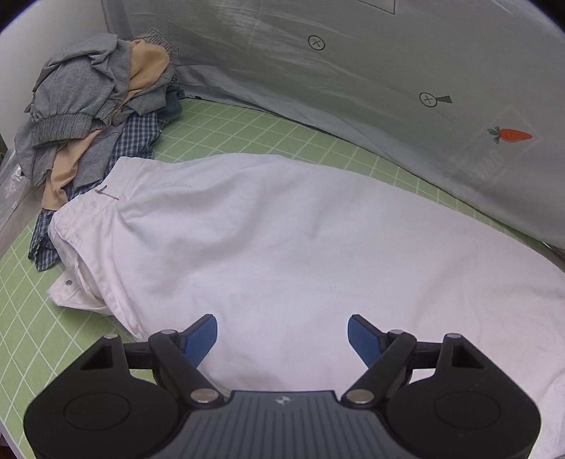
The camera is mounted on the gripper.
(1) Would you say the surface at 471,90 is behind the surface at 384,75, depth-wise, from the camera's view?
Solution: no
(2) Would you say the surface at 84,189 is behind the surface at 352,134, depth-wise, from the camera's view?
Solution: no
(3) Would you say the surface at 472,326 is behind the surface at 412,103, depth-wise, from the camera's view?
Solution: no
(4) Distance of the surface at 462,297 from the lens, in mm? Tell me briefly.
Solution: Its depth is about 248mm.
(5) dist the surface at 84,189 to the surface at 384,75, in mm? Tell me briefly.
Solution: Around 475mm.
